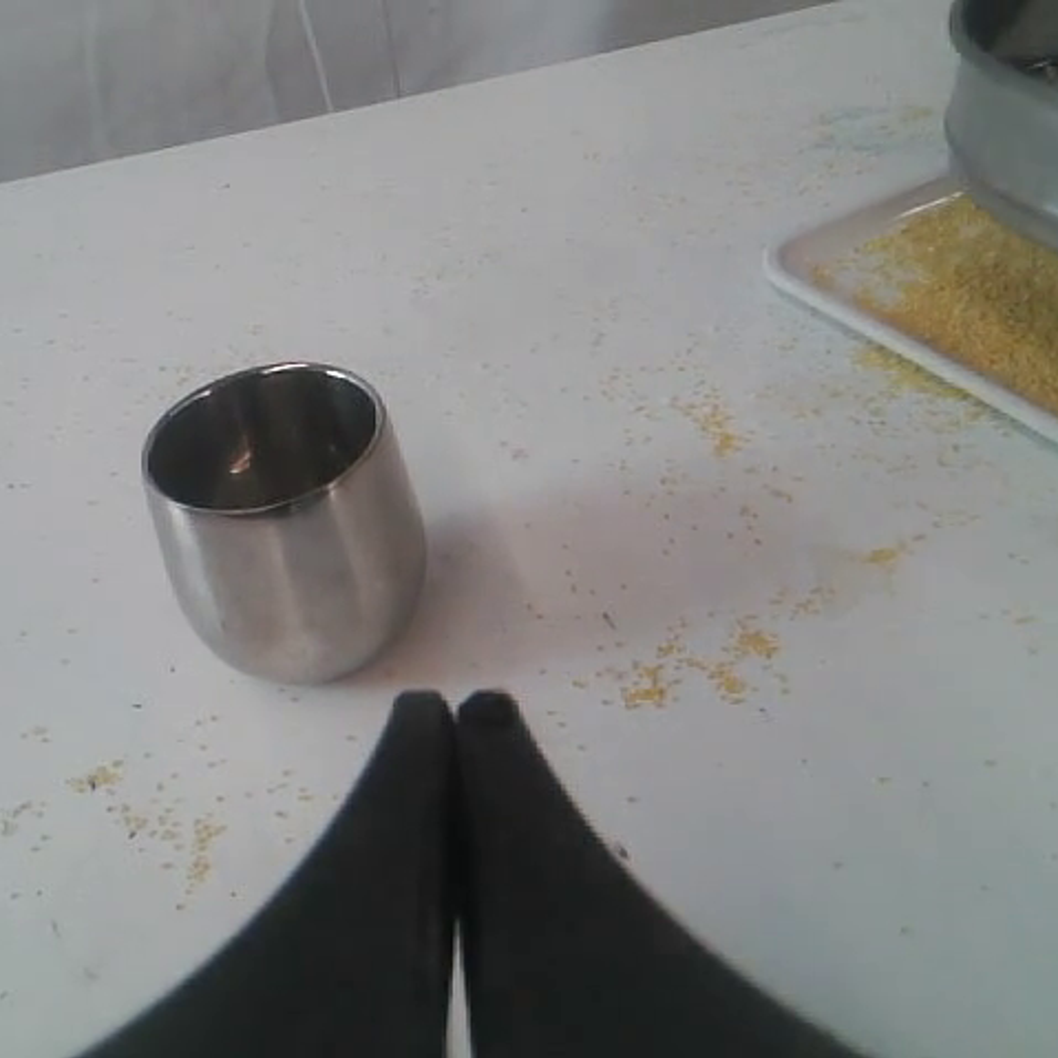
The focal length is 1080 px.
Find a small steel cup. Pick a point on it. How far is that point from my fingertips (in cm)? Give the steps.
Where the fingertips would meet: pixel (453, 772), depth ≈ 12.0 cm
Small steel cup: pixel (283, 520), depth ≈ 26.9 cm
Ahead = object depth - fingertip depth = 26.9 - 12.0 = 14.9 cm
Right of the fingertips ≈ -4.0 cm
Down from the fingertips ≈ -2.2 cm
Straight-line distance = sqrt(ahead^2 + right^2 + down^2) = sqrt(14.9^2 + (-4.0)^2 + (-2.2)^2) = 15.6 cm
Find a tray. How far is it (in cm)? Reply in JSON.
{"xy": [840, 252], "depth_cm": 46.6}
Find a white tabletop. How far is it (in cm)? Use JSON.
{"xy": [707, 661], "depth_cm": 30.7}
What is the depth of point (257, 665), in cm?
30.3
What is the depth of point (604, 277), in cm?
48.0
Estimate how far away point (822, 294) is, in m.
0.44
